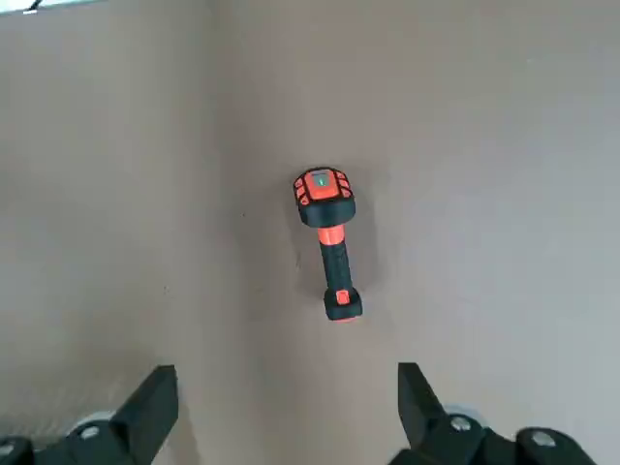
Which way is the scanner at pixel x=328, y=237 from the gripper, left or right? Right
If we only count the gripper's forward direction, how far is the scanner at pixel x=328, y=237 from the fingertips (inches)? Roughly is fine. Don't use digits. Twelve inches
